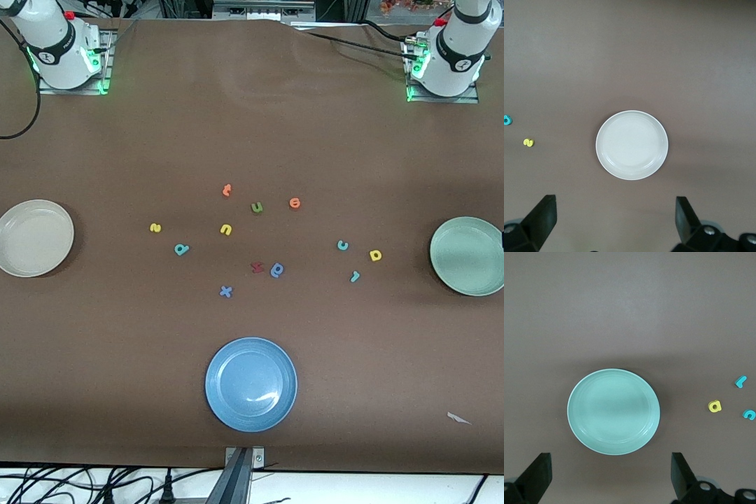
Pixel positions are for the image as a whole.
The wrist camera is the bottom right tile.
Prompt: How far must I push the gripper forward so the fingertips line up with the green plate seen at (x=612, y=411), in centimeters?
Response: 28.8 centimeters more.

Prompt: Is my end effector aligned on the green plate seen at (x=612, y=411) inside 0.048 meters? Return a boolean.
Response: true

